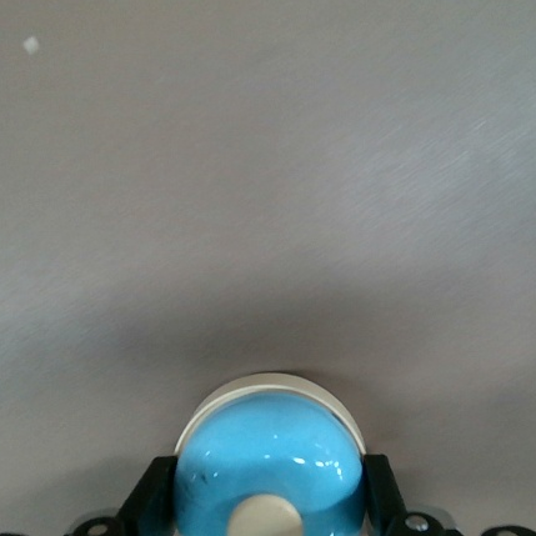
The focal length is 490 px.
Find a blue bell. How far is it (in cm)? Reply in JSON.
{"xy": [264, 500], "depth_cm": 11.8}
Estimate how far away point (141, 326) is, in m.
0.166
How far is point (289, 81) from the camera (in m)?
0.154
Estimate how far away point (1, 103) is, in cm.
16.3
